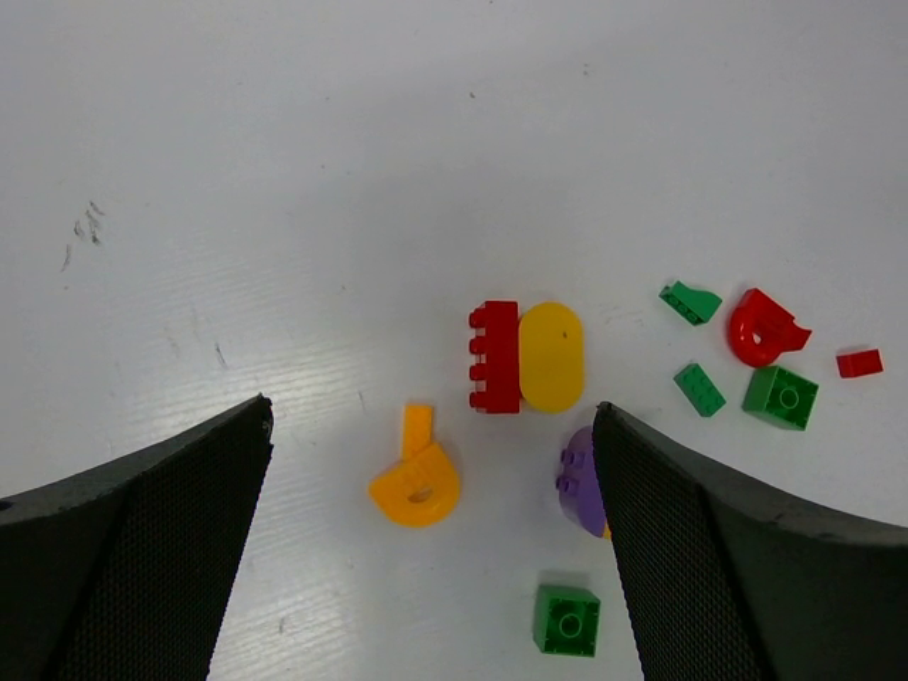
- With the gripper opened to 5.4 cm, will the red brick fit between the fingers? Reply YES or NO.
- YES.
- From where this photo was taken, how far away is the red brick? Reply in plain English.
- From the viewpoint of this photo, the red brick is 31.4 cm away.
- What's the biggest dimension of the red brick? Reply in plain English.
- Along its longest axis, the red brick measures 6.3 cm.
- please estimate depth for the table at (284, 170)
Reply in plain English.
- The table appears at a camera distance of 33.8 cm.
